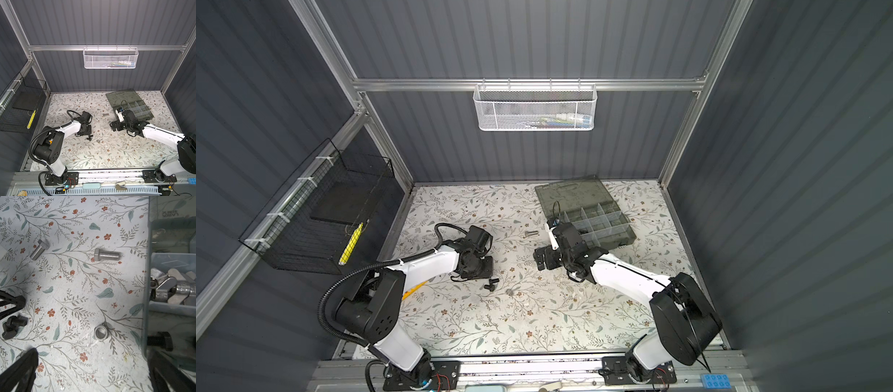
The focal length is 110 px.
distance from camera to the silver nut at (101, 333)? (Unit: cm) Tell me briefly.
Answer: Close to 18.9 cm.
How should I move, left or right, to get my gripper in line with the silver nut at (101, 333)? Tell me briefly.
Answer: My answer: right.
